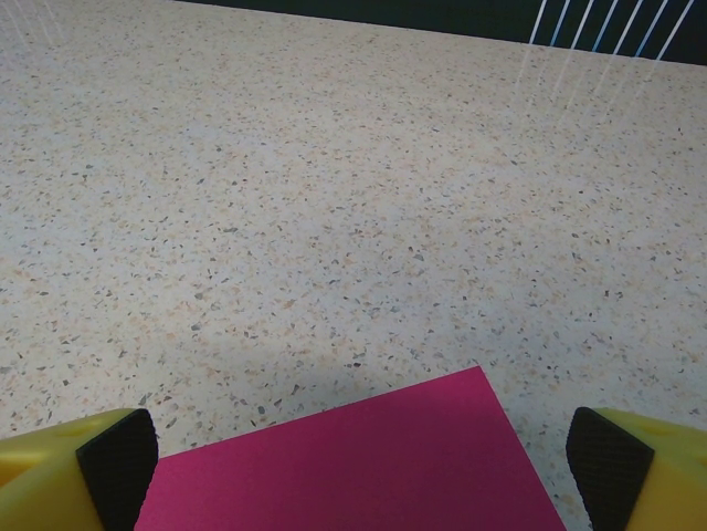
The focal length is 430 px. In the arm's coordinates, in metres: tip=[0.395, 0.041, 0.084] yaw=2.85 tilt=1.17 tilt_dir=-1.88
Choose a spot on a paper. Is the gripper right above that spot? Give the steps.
Paper: pixel (354, 466)
Going straight down, the gripper lands at: (351, 510)
Error right in the picture: about 0.001 m
Error up in the picture: about 0.015 m
Picture right, in the arm's axes = (cos(yaw), sin(yaw)) = (cos(2.85), sin(2.85)) = (-0.958, 0.287)
Picture up, in the arm's axes = (-sin(yaw), cos(yaw)) = (-0.287, -0.958)
Move = error right * picture right + error up * picture up = 0.001 * (-0.958, 0.287) + 0.015 * (-0.287, -0.958) = (-0.005, -0.014) m
Goal = tip + move = (0.395, 0.041) + (-0.005, -0.014) = (0.390, 0.027) m
Distance to move = sqrt((-0.005)^2 + (-0.014)^2) = 0.015 m
Lined up (within 0.02 m)? 0.015 < 0.02, so yes
